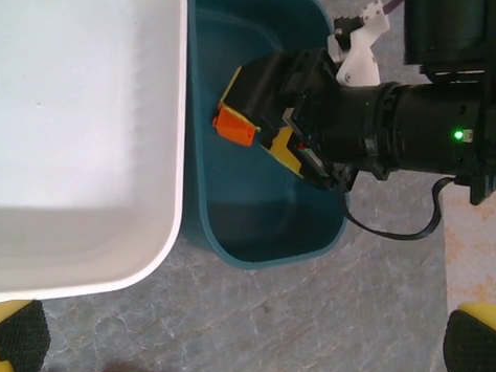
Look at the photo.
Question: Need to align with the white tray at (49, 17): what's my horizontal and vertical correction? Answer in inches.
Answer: Left by 5.7 inches, up by 1.6 inches

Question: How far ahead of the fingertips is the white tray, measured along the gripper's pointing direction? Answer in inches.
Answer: ~9.6 inches

